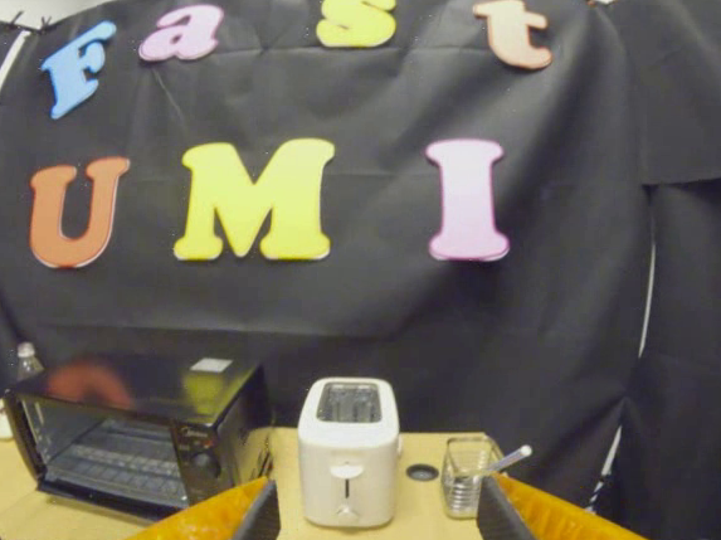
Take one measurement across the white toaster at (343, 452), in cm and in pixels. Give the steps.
Physical size ~ 13.0 cm
Edge pixels: (298, 452), (400, 452)
Size in pixels = 400 - 298 = 102 px
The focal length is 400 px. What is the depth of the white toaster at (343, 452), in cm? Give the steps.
Depth = focal length * physical size / size in pixels = 400 * 13.0 / 102 = 51.0 cm
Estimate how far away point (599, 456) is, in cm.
88.7
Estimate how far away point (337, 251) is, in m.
0.819
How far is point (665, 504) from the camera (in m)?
0.604
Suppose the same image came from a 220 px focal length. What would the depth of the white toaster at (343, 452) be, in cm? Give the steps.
Depth = focal length * physical size / size in pixels = 220 * 13.0 / 102 = 28.0 cm
